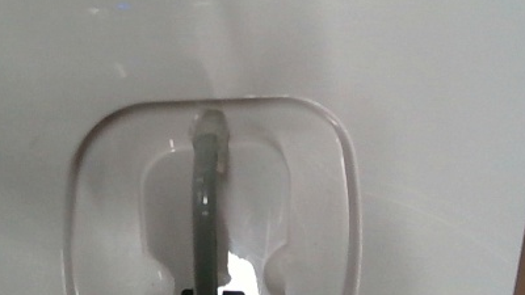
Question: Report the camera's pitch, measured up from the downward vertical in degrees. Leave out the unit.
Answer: 17

